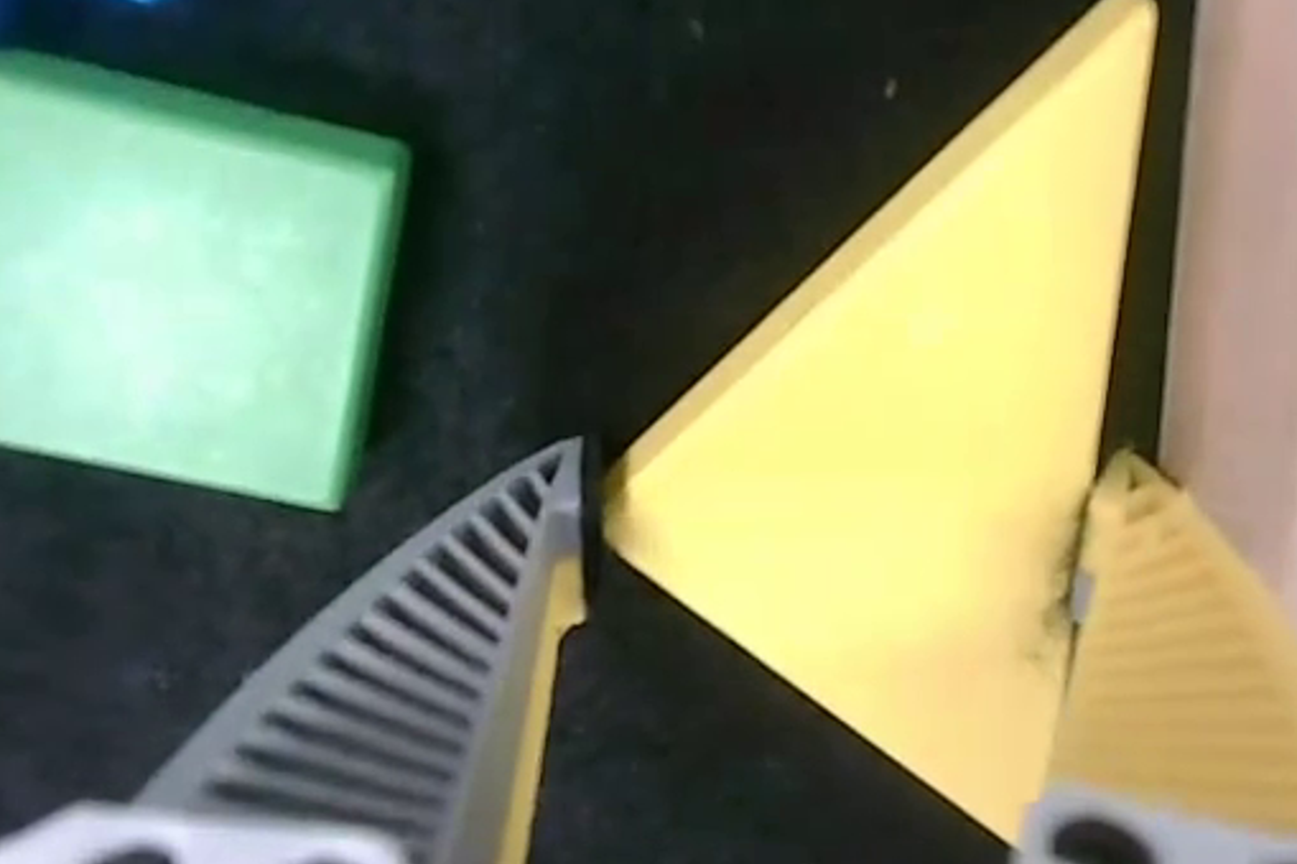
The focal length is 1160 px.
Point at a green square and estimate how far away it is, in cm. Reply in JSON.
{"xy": [177, 251], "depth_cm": 9.2}
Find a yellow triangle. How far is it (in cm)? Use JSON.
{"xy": [857, 498], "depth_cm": 10.9}
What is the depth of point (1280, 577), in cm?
11.4
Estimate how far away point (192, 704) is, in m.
0.124
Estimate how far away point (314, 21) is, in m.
0.094
